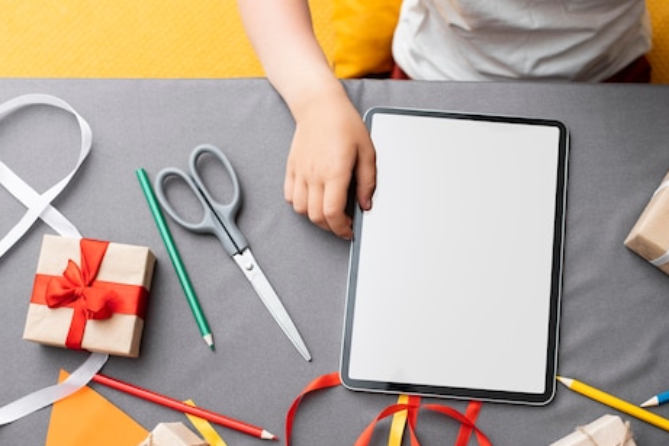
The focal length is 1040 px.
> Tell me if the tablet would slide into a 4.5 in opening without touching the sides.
Nope
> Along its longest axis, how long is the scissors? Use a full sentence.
In real life, the scissors is about 7.9 in long.
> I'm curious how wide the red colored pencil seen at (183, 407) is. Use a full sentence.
The red colored pencil seen at (183, 407) is roughly 0.3 in across.
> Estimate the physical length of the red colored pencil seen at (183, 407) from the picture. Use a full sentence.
The span of the red colored pencil seen at (183, 407) along its longest direction is 6.3 in.
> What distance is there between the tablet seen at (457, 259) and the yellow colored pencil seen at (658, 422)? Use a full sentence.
As the crow flies, the tablet seen at (457, 259) to the yellow colored pencil seen at (658, 422) is 8.6 in.
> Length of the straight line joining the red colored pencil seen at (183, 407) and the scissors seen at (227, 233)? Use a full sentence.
The red colored pencil seen at (183, 407) and the scissors seen at (227, 233) are 6.0 in apart.
